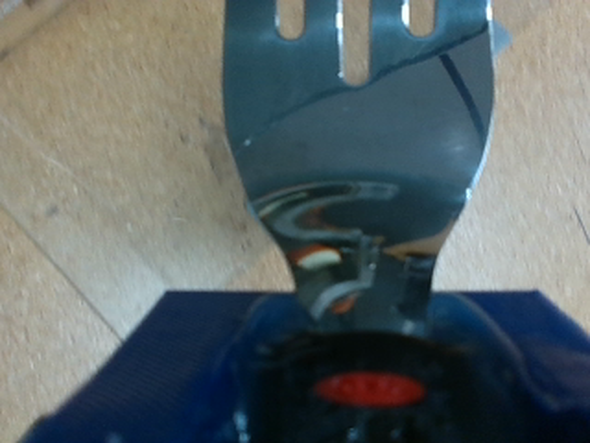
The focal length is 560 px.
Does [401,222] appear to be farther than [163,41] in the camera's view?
No

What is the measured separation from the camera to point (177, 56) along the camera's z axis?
0.29 meters

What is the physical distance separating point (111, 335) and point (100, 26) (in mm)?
159

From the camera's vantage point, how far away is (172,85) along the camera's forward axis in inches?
11.53

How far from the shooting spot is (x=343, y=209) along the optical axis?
4.27 inches

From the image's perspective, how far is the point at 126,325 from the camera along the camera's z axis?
0.29m

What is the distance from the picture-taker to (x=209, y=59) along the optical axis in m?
0.29

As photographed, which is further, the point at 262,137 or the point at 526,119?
the point at 526,119

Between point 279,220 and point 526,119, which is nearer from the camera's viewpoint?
point 279,220

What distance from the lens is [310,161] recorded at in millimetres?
108

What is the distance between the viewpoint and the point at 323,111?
0.11 metres

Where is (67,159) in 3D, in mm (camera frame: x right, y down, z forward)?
(-122, -31, 291)

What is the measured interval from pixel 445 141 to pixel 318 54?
0.03 metres

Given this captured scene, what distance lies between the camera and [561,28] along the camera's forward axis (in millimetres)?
295

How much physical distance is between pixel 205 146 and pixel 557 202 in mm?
184

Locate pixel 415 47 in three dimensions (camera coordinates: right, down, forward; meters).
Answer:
(0.021, -0.033, 0.108)

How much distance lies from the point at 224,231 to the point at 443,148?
19.7 cm

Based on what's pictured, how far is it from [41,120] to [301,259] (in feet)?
0.77

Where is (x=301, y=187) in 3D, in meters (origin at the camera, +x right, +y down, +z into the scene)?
(-0.001, -0.006, 0.108)

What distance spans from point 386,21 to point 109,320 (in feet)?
0.76

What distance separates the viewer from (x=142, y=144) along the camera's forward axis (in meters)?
0.29
